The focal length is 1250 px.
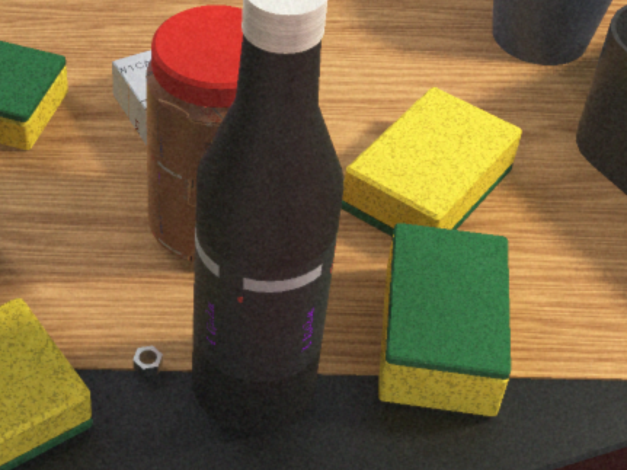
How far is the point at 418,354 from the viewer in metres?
0.582

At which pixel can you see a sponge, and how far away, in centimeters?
(445,320), 59.7 centimeters

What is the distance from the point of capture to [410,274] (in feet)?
2.019

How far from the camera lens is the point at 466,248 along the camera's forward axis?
631 millimetres

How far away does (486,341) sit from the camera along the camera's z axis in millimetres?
591

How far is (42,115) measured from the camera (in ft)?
2.318

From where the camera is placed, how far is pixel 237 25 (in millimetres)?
595

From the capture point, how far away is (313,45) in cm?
44.5

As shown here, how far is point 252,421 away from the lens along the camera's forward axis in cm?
58.0
